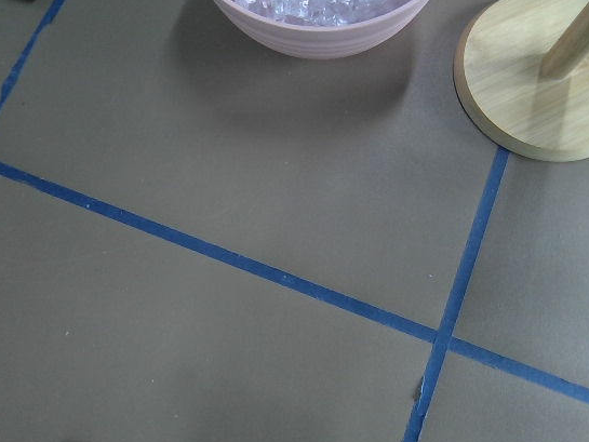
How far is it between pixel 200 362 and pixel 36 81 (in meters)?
0.270

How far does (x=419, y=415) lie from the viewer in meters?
0.346

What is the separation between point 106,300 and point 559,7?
0.428 m

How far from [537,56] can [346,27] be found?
174 mm

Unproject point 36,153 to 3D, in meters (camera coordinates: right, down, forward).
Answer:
(-0.207, -0.054, 0.403)

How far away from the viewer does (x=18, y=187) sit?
397 millimetres

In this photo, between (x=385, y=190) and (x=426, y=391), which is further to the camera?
(x=385, y=190)

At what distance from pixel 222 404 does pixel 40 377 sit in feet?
0.436

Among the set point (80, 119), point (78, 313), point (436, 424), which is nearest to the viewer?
point (436, 424)

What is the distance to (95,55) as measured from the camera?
1.390 ft

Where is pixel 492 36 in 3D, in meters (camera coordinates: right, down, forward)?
(0.160, -0.149, 0.401)

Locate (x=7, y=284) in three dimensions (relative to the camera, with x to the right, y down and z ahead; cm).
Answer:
(-21.6, 4.8, 37.9)

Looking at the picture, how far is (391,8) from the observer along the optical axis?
1.177ft

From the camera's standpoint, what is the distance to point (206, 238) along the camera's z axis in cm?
38.2

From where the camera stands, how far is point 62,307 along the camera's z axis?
0.373 m

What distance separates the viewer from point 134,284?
37.5 centimetres

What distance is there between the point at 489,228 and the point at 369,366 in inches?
5.41

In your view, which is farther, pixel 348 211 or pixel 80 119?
pixel 80 119

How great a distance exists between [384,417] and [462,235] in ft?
0.474

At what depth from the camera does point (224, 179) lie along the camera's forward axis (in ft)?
1.288

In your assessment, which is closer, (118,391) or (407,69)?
(118,391)

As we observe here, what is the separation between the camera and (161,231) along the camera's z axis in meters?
0.384

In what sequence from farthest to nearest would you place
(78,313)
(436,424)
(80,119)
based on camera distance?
(80,119)
(78,313)
(436,424)
